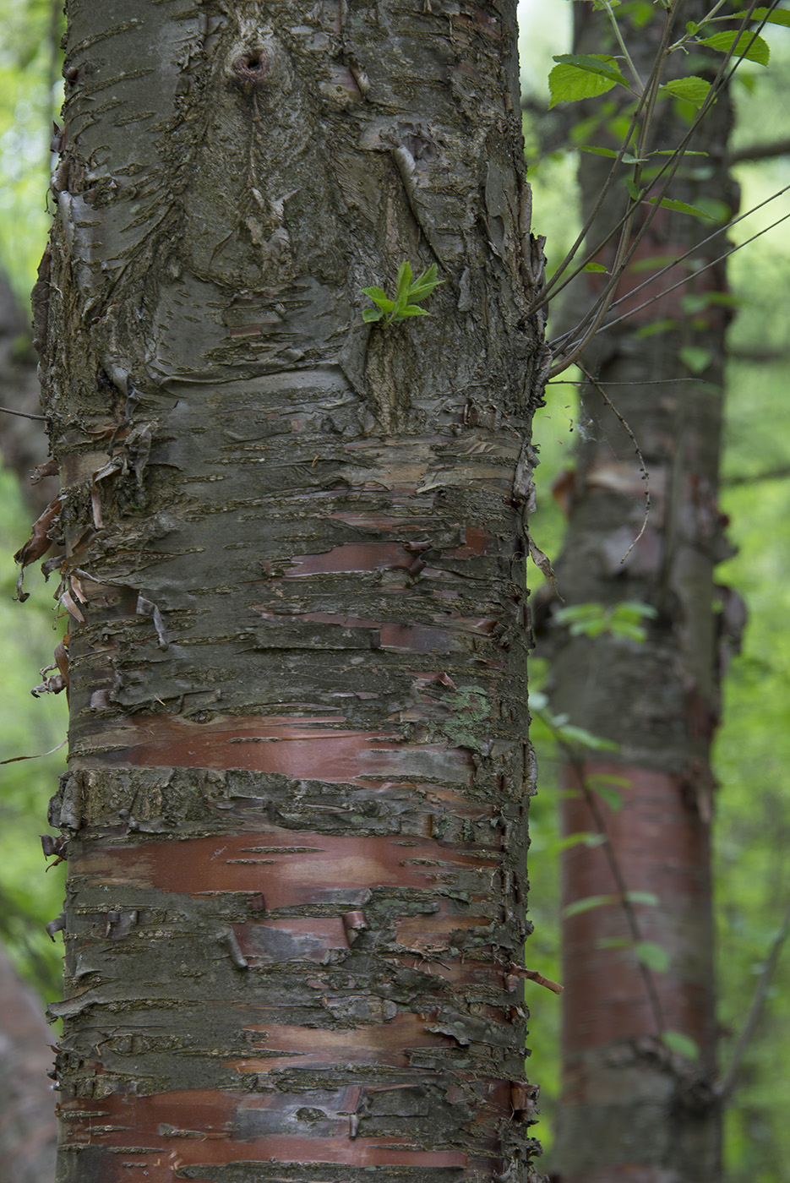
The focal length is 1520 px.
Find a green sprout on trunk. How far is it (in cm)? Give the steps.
Location: (402, 296)
Edges: (363, 319), (435, 275)
Apparent span = √((435 - 363)² + (319 - 275)²) = 84 px
Actual span ≈ 5.1 cm
Depth = focal length · actual span / apparent span = 1520 · 5.1 / 84 = 92.3 cm
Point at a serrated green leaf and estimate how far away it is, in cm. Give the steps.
Location: (595, 65)
Edges: (557, 53), (627, 79)
Apparent span = √((627 - 557)² + (79 - 53)²) = 75 px
Actual span ≈ 4.7 cm
Depth = focal length · actual span / apparent span = 1520 · 4.7 / 75 = 95.3 cm
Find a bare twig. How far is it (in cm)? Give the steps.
Location: (636, 449)
Edges: (577, 362), (644, 532)
Apparent span = √((644 - 577)² + (532 - 362)²) = 183 px
Actual span ≈ 12.0 cm
Depth = focal length · actual span / apparent span = 1520 · 12.0 / 183 = 99.7 cm
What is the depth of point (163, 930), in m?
0.886
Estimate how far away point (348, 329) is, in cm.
93.0
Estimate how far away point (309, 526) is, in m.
0.911
